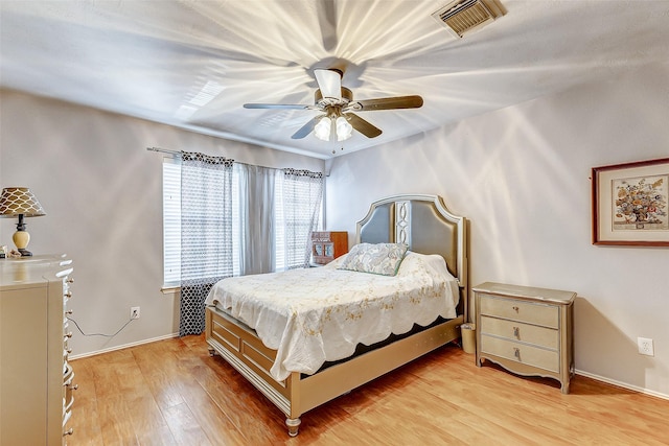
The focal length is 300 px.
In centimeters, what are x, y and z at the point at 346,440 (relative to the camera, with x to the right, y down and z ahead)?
(7, 132, 181)

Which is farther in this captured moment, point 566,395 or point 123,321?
point 123,321

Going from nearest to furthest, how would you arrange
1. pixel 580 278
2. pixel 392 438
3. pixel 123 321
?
pixel 392 438
pixel 580 278
pixel 123 321

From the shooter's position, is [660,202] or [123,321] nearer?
[660,202]

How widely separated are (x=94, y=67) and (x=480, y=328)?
3837mm

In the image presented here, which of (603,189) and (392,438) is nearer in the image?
(392,438)

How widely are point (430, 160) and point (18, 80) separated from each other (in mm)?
3980

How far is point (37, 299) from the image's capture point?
38.9 inches

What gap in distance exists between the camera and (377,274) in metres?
3.22

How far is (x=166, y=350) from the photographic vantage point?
3.13m

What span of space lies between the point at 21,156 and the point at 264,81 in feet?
7.64

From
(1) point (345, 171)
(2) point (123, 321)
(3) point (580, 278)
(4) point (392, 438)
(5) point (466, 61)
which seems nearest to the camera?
(4) point (392, 438)

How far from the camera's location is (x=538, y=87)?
102 inches

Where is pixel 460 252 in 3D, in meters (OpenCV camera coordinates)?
(1.37, 0.32, 3.26)

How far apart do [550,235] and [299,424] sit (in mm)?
2637

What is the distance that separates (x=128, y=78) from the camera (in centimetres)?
242

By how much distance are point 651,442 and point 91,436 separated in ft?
11.1

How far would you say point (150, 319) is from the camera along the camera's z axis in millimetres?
3363

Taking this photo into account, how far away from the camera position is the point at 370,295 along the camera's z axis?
94.4 inches

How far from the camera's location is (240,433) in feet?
6.12

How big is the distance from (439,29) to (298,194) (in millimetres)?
3214

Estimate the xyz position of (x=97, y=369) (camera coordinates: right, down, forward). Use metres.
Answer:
(-2.14, 1.33, 2.71)

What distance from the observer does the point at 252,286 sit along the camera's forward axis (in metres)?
2.63
